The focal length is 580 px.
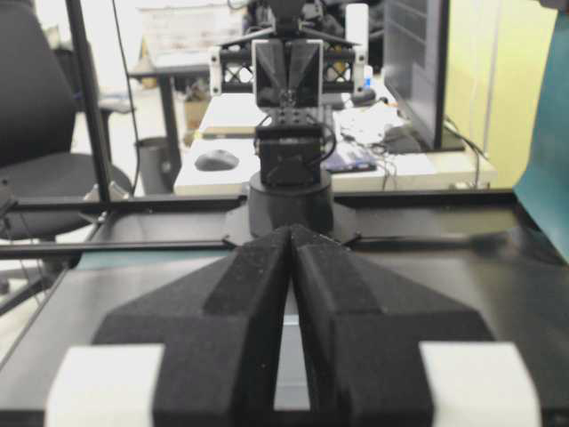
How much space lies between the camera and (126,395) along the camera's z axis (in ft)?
0.260

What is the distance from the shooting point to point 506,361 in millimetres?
78

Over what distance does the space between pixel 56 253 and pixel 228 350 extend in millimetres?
780

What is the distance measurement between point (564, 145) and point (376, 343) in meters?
0.826

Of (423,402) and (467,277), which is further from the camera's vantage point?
(467,277)

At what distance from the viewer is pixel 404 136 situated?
1.381 metres

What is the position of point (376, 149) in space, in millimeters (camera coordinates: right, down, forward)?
(216, -162, 1307)

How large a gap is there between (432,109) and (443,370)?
1.090 m

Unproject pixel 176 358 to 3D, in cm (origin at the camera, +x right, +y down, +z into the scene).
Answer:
(-1.4, 1.9, 7.9)

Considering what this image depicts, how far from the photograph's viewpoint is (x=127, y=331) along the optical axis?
8.3cm

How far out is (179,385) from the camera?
79 mm

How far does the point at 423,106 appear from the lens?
46.42 inches

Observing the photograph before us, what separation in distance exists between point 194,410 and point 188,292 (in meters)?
0.025

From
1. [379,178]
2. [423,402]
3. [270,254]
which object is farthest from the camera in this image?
[379,178]

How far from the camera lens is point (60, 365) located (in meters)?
0.587

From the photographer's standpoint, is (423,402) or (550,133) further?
(550,133)

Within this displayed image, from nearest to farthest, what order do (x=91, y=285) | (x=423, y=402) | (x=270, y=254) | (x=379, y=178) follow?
1. (x=423, y=402)
2. (x=270, y=254)
3. (x=91, y=285)
4. (x=379, y=178)

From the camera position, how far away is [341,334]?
3.33 inches

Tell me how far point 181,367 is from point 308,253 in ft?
0.159

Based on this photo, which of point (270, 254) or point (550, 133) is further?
point (550, 133)

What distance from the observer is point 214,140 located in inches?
54.84

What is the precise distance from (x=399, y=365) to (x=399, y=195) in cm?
87.6

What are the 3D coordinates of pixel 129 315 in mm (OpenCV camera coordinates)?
(-23, 14, 87)
